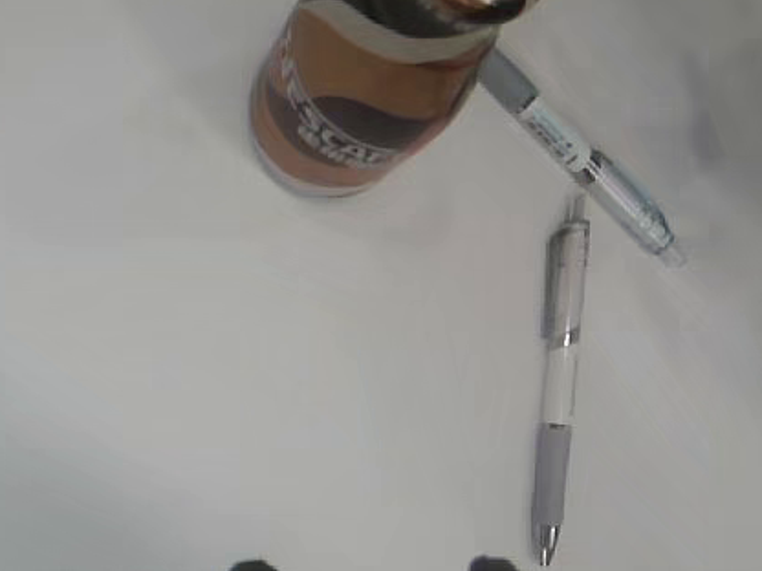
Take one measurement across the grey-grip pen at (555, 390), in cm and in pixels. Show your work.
True size ≈ 15.0 cm
Edges: (540, 560), (573, 197)
Apparent size = √((573 − 540)² + (560 − 197)²) = 364 px
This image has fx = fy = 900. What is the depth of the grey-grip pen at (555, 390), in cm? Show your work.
Depth = focal length × true size / apparent size = 900 × 15.0 / 364 = 37.1 cm
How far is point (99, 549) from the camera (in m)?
0.305
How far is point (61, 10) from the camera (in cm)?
31.1
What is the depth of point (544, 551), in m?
0.360
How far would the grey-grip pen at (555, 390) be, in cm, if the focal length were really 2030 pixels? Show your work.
Depth = focal length × true size / apparent size = 2030 × 15.0 / 364 = 83.7 cm
